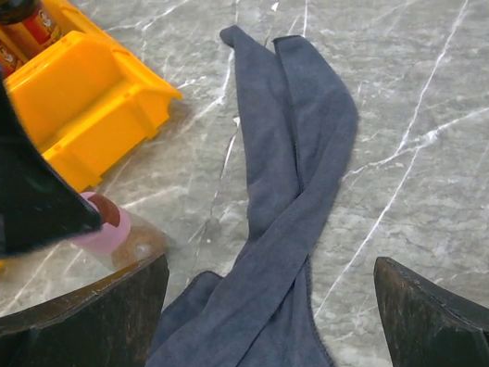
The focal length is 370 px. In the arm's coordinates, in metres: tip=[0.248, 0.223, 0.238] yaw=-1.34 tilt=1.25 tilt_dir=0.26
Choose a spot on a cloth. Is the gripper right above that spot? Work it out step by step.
Cloth: at (240, 359)
Spot straight below the gripper: (302, 322)
Offset right in the image ≈ -0.059 m
Offset up in the image ≈ -0.033 m
Image right, in the arm's axes = (cos(yaw), sin(yaw)) = (cos(-1.34), sin(-1.34)) = (0.229, -0.973)
Image up, in the arm's axes = (-sin(yaw), cos(yaw)) = (0.973, 0.229)
Move = offset right * image right + offset up * image up = -0.059 * (0.229, -0.973) + (-0.033) * (0.973, 0.229) = (-0.046, 0.050) m
New position = tip + move = (0.248, 0.223) + (-0.046, 0.050) = (0.202, 0.273) m
Length of the move = sqrt((-0.046)^2 + 0.050^2) = 0.068 m
Lined up (within 0.02 m)? 0.068 >= 0.02, so no
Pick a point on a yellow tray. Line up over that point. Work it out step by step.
Yellow tray: at (87, 101)
Spot straight below the gripper: (302, 322)
Offset right in the image ≈ -0.276 m
Offset up in the image ≈ 0.282 m
Image right, in the arm's axes = (cos(yaw), sin(yaw)) = (cos(-1.34), sin(-1.34)) = (0.229, -0.973)
Image up, in the arm's axes = (-sin(yaw), cos(yaw)) = (0.973, 0.229)
Move = offset right * image right + offset up * image up = -0.276 * (0.229, -0.973) + 0.282 * (0.973, 0.229) = (0.211, 0.333) m
New position = tip + move = (0.248, 0.223) + (0.211, 0.333) = (0.459, 0.556) m
Length of the move = sqrt(0.211^2 + 0.333^2) = 0.394 m
Lined up before moving (within 0.02 m)? 0.394 >= 0.02, so no
